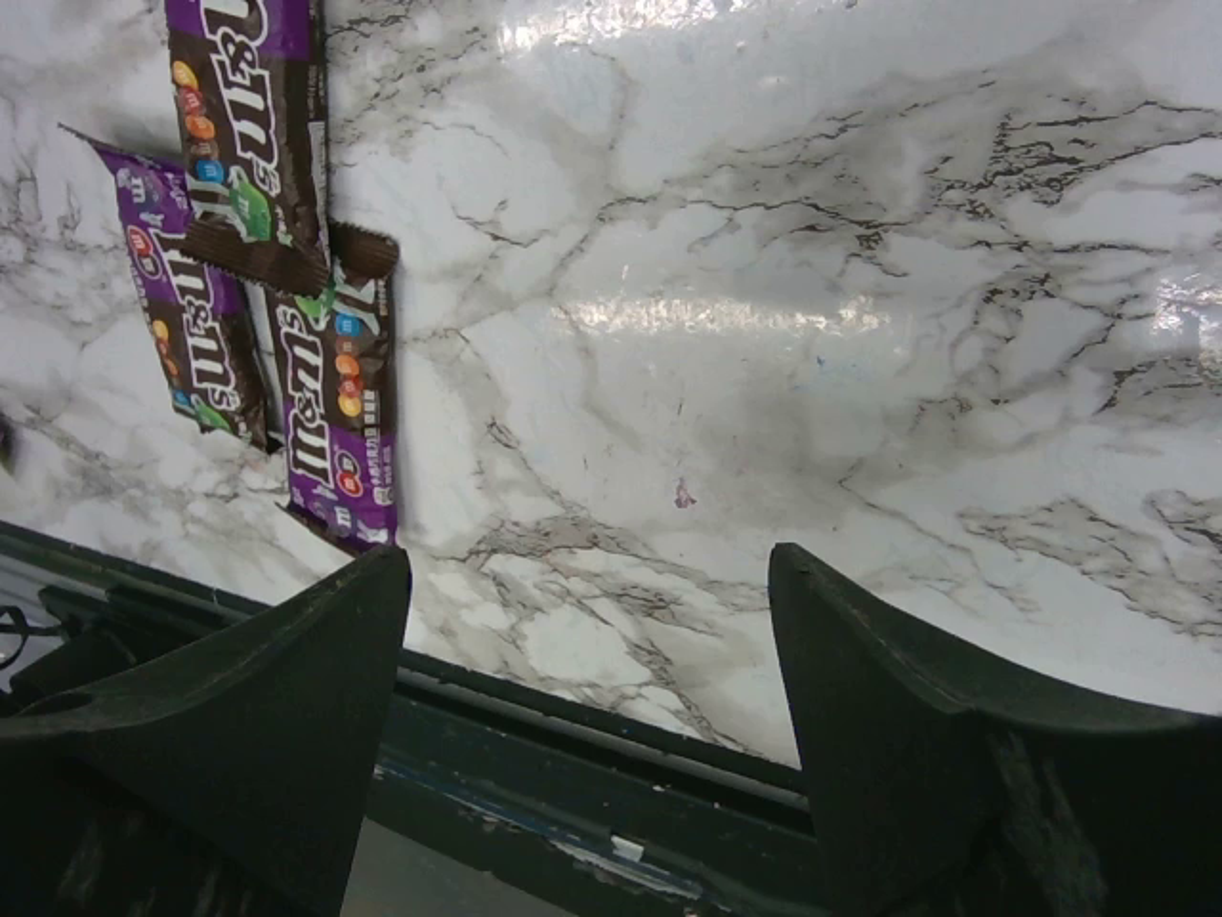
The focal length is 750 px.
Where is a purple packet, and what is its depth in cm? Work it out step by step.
Location: (197, 316)
Edge pixels: (131, 153), (243, 438)
Size in pixels = √((243 − 131)² + (438 − 153)²) = 306 px
Physical size ≈ 11.2 cm
Depth = focal length × physical size ÷ size in pixels = 750 × 11.2 ÷ 306 = 27.5 cm
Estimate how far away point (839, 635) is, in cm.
10.1
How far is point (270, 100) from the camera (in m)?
0.217
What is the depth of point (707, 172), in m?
0.185
